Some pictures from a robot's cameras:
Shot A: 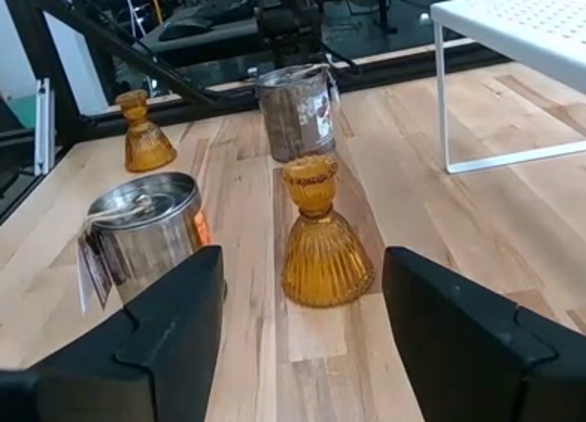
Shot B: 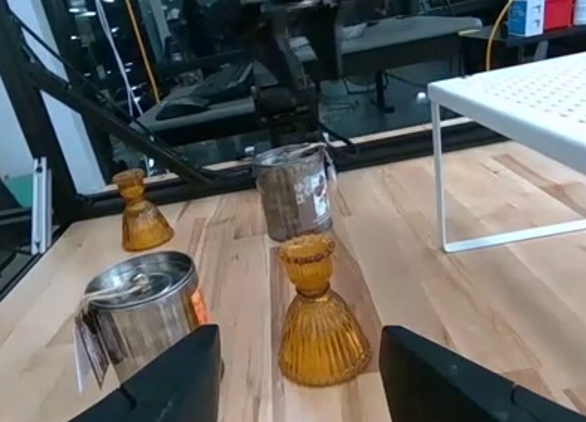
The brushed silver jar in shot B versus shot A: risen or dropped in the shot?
Dropped.
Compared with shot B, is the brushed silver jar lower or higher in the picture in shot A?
Higher.
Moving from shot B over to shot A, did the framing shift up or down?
Down.
